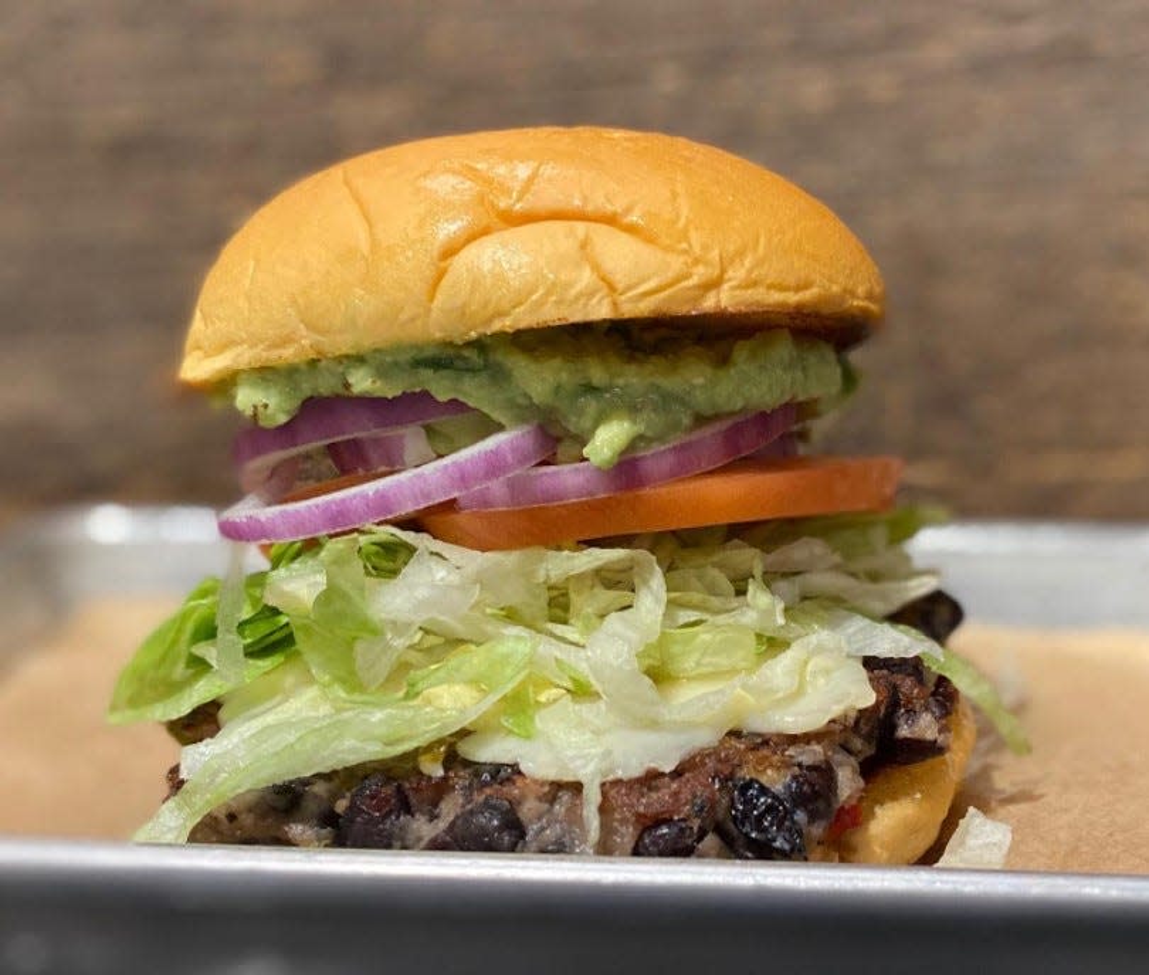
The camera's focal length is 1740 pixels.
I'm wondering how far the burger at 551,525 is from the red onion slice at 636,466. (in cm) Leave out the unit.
1.5
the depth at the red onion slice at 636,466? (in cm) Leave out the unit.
25.0
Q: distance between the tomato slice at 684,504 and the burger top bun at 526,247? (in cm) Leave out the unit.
4.3
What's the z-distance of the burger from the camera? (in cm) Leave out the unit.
25.1
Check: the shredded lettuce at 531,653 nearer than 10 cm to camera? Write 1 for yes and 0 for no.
0
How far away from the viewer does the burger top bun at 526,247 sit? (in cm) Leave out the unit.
24.0
